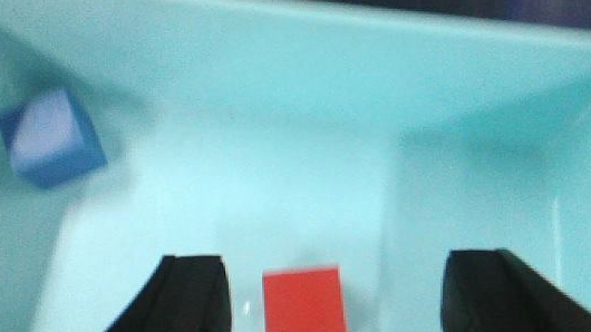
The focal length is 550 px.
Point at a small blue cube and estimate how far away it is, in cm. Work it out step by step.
Position in the image: (51, 142)
Opposite edges: (33, 100), (66, 180)
Span in pixels = √((66 - 33)² + (180 - 100)²) = 87 px
Actual span ≈ 4.4 cm
Distance = focal length × actual span / span in pixels = 550 × 4.4 / 87 = 27.8 cm
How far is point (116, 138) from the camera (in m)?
0.305
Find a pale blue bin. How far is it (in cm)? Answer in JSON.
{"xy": [279, 133], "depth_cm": 31.2}
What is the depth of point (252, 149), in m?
0.307
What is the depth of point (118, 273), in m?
0.280
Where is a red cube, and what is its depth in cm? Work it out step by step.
Position in the image: (301, 298)
Opposite edges: (265, 313), (342, 305)
Span in pixels = √((342 - 265)² + (313 - 305)²) = 77 px
Actual span ≈ 3.4 cm
Distance = focal length × actual span / span in pixels = 550 × 3.4 / 77 = 24.3 cm
